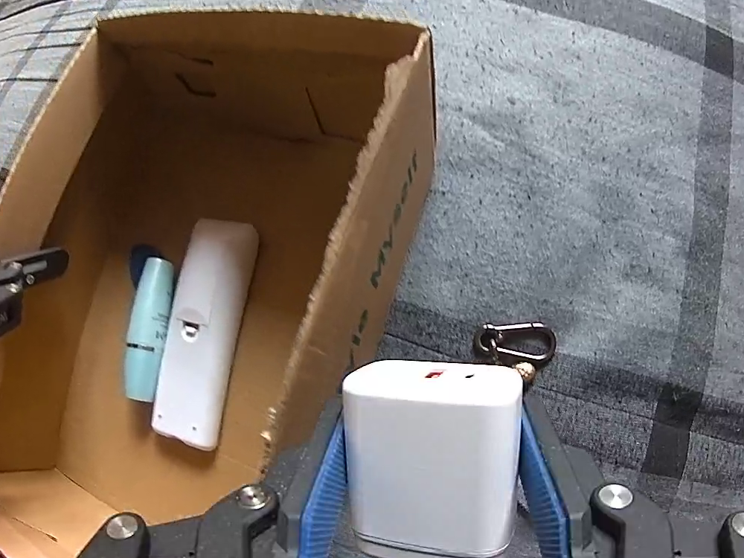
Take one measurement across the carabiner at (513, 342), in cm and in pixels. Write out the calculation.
Actual size ≈ 4.3 cm
Opposite edges: (481, 326), (550, 362)
Size in pixels = √((550 − 481)² + (362 − 326)²) = 78 px
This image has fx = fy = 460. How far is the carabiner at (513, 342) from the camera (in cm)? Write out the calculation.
Distance from the camera = focal length × actual size ÷ size in pixels = 460 × 4.3 ÷ 78 = 25.4 cm
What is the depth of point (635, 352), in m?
0.243
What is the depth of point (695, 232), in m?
0.255
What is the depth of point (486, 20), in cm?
29.9
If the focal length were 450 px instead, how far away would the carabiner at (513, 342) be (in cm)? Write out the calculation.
Distance from the camera = focal length × actual size ÷ size in pixels = 450 × 4.3 ÷ 78 = 24.8 cm
